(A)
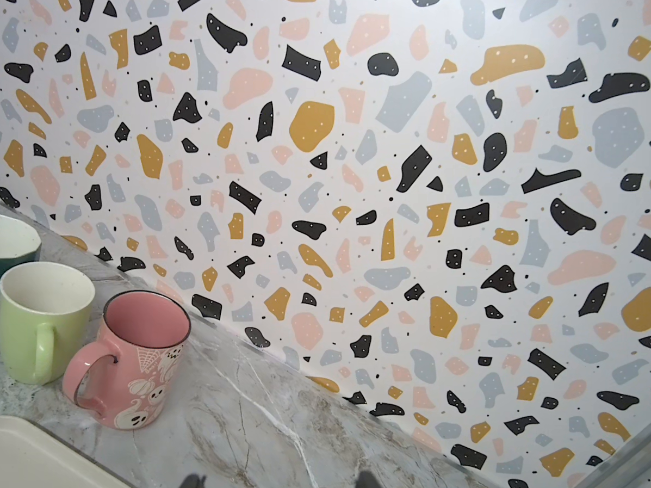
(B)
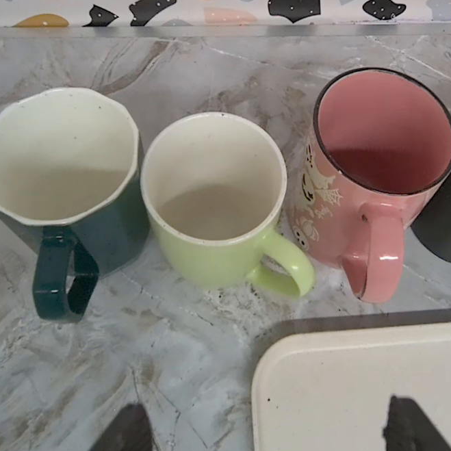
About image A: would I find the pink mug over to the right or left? left
